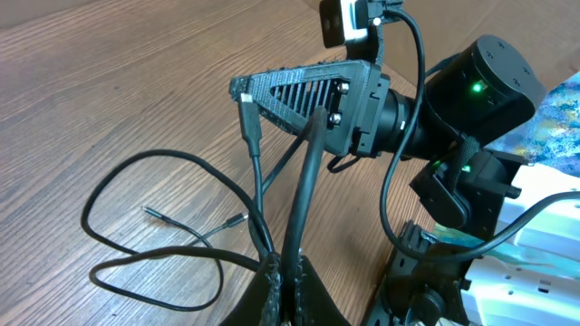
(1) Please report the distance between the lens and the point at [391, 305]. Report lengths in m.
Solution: 0.418 m.
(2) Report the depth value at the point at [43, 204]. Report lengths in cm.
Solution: 38.2 cm.
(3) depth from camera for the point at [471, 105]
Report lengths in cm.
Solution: 22.2 cm.
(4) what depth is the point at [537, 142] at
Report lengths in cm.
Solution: 74.7 cm.
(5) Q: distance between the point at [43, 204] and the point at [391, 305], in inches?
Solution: 19.3 in.
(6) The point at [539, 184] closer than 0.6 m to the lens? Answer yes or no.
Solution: Yes.
